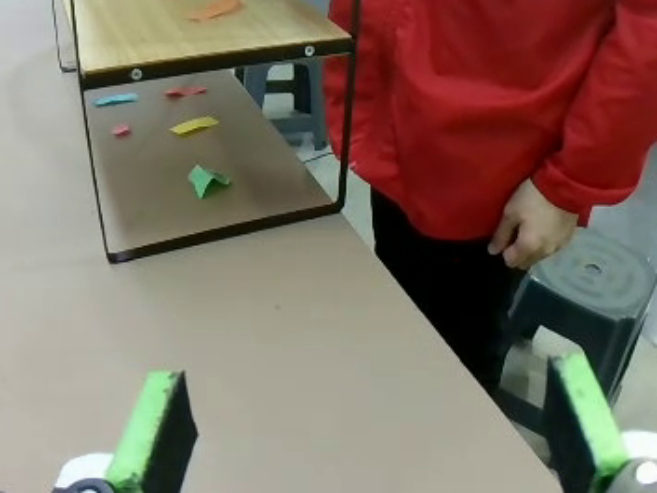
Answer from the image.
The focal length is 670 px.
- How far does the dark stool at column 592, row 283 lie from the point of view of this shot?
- 117.1 cm or so.
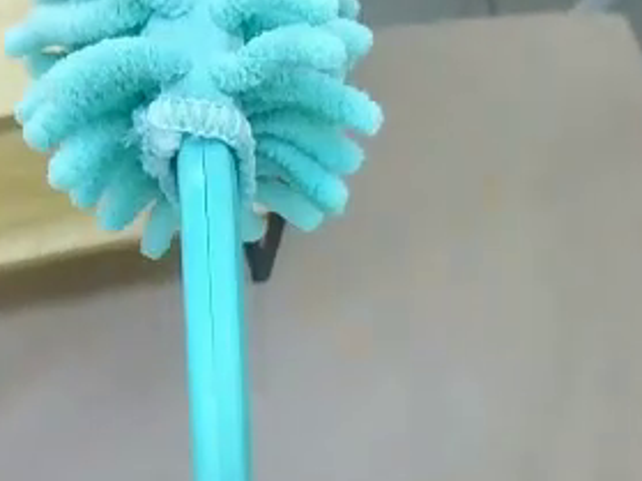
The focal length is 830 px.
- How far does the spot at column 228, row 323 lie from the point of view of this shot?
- 12.5 cm or so.
